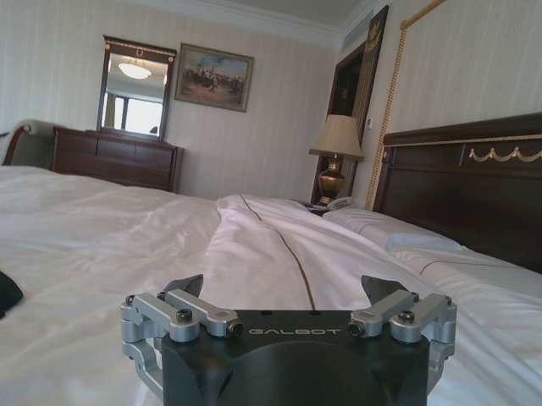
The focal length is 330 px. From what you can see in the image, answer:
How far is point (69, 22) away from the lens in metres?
3.333

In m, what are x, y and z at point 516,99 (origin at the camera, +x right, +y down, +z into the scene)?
(0.957, -0.407, 1.261)

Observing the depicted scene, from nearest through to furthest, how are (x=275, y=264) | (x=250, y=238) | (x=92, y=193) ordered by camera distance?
(x=275, y=264)
(x=250, y=238)
(x=92, y=193)

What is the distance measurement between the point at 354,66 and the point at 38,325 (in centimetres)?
344.0

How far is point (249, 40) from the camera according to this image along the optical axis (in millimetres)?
3563

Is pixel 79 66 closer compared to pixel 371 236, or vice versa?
pixel 371 236

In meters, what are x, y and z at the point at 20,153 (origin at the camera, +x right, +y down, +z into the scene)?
(-2.157, -0.451, 2.871)

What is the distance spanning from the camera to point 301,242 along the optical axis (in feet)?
2.399

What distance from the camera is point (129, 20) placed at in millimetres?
3395

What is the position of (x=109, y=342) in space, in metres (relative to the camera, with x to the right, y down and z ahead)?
(-0.191, 0.168, 0.398)

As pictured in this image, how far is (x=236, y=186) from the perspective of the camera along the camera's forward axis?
12.409 feet

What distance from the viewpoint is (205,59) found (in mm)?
3535

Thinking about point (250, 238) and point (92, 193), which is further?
point (92, 193)

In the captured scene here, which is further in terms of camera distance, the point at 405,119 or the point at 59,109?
the point at 59,109

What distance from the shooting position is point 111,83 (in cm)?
344.3

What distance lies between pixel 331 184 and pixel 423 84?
93.9 cm

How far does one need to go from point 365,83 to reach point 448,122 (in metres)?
1.265

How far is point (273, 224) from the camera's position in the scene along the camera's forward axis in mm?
910

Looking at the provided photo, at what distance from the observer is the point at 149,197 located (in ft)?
4.856

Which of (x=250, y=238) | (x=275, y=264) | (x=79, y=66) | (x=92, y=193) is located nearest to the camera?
(x=275, y=264)

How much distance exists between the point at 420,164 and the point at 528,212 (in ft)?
2.295

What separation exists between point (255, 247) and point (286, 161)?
3.228 metres

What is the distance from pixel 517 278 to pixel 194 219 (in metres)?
0.953
